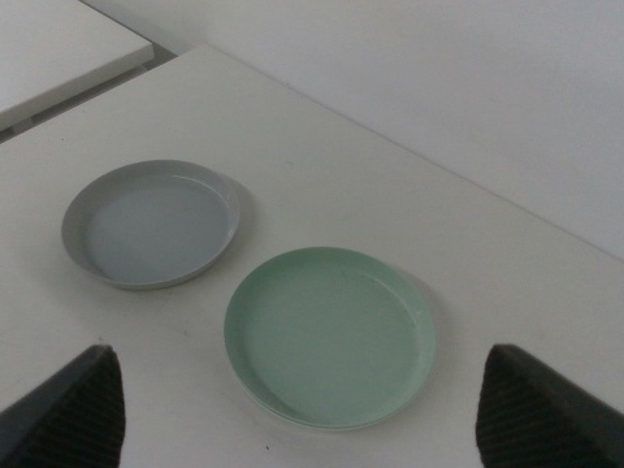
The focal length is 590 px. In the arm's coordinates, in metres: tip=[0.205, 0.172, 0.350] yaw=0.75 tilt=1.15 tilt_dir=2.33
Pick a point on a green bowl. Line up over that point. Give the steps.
Green bowl: pixel (330, 337)
Where the gripper would land: below the picture
Error right in the picture ≈ 0.042 m
Error up in the picture ≈ 0.255 m
Picture right, in the arm's axes = (cos(yaw), sin(yaw)) = (cos(0.75), sin(0.75)) = (0.732, 0.682)
Picture up, in the arm's axes = (-sin(yaw), cos(yaw)) = (-0.682, 0.732)
Move = error right × picture right + error up × picture up = 0.042 × (0.732, 0.682) + 0.255 × (-0.682, 0.732) = (-0.143, 0.215) m
Target = tip + move = (0.205, 0.172) + (-0.143, 0.215) = (0.062, 0.387) m
Distance to move = √((-0.143)² + 0.215²) = 0.258 m
Lined up before the move (within 0.02 m)? 0.258 ≥ 0.02, so no
